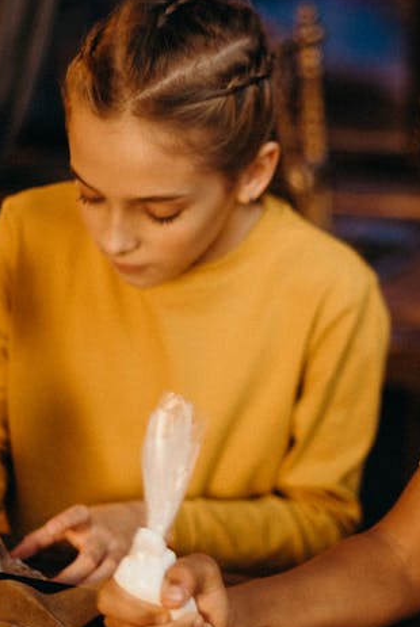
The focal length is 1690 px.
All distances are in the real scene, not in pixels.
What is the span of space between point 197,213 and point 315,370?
256 millimetres

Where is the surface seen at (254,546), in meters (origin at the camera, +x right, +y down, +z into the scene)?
(0.05, 0.26, 1.90)

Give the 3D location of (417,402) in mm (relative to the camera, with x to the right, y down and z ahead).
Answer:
(321, 138, 2598)

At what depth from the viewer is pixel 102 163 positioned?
1794 millimetres

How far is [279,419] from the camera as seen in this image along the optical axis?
199 centimetres

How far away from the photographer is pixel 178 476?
1.32 m

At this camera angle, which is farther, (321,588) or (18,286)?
(18,286)

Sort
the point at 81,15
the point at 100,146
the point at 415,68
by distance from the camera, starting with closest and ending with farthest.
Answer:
the point at 100,146 → the point at 415,68 → the point at 81,15

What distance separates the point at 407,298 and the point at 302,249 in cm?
75

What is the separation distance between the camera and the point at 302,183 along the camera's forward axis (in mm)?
2859

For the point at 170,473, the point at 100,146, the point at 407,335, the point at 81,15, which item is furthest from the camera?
the point at 81,15

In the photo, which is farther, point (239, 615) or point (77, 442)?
point (77, 442)

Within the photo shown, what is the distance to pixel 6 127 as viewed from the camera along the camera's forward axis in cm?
350

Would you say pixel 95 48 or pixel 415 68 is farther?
pixel 415 68

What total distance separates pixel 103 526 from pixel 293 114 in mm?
1349

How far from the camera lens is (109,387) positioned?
6.71 ft

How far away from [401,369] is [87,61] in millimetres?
896

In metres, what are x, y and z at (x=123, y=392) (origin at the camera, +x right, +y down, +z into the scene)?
(-0.10, 0.09, 2.04)

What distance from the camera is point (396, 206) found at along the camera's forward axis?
326 centimetres

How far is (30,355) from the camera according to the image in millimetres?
2079

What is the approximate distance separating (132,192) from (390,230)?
53.8 inches

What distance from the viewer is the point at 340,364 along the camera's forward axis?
6.46ft

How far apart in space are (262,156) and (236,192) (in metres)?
0.05
